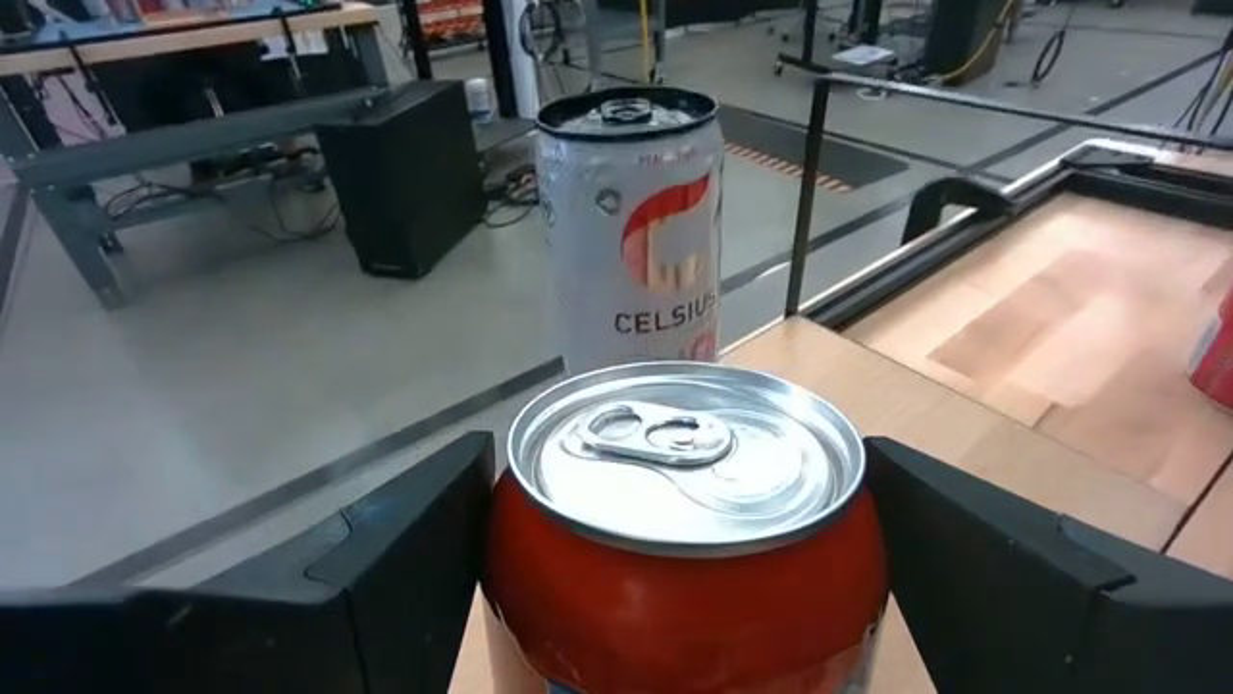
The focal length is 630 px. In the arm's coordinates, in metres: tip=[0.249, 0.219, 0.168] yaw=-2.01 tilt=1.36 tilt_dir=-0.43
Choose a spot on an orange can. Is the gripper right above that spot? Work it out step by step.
Orange can: at (686, 561)
Spot straight below the gripper: (679, 461)
Gap right in the picture ~ -0.001 m
Gap up in the picture ~ -0.033 m
Picture right, in the arm's axes = (cos(yaw), sin(yaw)) = (cos(-2.01), sin(-2.01)) = (-0.425, -0.905)
Picture up, in the arm's axes = (-sin(yaw), cos(yaw)) = (0.905, -0.425)
Move = gap right * picture right + gap up * picture up = -0.001 * (-0.425, -0.905) + (-0.033) * (0.905, -0.425) = (-0.029, 0.015) m
Target = tip + move = (0.249, 0.219) + (-0.029, 0.015) = (0.220, 0.234) m
Distance to move = sqrt((-0.029)**2 + 0.015**2) = 0.033 m
Lined up (within 0.02 m)? 0.033 >= 0.02, so no
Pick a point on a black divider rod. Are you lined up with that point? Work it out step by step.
Black divider rod: at (819, 85)
Spot straight below the gripper: (679, 461)
Gap right in the picture ~ 0.086 m
Gap up in the picture ~ 0.239 m
Picture right, in the arm's axes = (cos(yaw), sin(yaw)) = (cos(-2.01), sin(-2.01)) = (-0.425, -0.905)
Picture up, in the arm's axes = (-sin(yaw), cos(yaw)) = (0.905, -0.425)
Move = gap right * picture right + gap up * picture up = 0.086 * (-0.425, -0.905) + 0.239 * (0.905, -0.425) = (0.180, -0.179) m
Target = tip + move = (0.249, 0.219) + (0.180, -0.179) = (0.429, 0.040) m
Distance to move = sqrt(0.180**2 + (-0.179)**2) = 0.254 m
Lined up (within 0.02 m)? 0.254 >= 0.02, so no
